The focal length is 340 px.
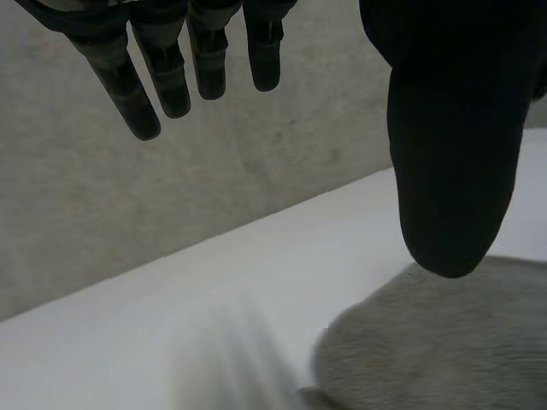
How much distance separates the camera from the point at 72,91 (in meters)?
0.553

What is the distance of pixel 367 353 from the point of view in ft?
0.872

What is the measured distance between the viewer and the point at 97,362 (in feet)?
1.230

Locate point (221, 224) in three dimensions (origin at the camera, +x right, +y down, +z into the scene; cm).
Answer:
(-10.7, 3.3, 68.5)

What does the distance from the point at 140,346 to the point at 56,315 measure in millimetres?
252

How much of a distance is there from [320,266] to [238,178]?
31.0 cm

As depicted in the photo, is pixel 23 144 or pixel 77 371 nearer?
pixel 77 371

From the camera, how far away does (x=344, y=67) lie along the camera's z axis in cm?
71.1

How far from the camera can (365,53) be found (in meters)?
0.721

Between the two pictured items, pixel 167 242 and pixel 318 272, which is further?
pixel 167 242

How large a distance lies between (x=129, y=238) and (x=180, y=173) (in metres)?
0.156

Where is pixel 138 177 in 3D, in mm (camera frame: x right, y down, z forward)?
(-250, -56, 614)

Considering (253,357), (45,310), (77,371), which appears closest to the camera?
(253,357)

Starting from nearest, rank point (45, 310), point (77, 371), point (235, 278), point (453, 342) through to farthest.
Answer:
1. point (453, 342)
2. point (77, 371)
3. point (235, 278)
4. point (45, 310)

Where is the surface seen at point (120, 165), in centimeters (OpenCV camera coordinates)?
(-27.6, -7.7, 60.1)

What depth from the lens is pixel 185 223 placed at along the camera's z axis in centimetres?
66.0

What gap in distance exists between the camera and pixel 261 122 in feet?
2.207

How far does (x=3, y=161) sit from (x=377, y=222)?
607mm

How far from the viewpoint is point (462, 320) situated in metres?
0.272

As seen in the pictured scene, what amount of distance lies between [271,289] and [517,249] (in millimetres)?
271

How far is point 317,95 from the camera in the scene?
70.2cm

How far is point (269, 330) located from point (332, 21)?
0.624 meters

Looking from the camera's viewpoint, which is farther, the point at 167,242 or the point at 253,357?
the point at 167,242
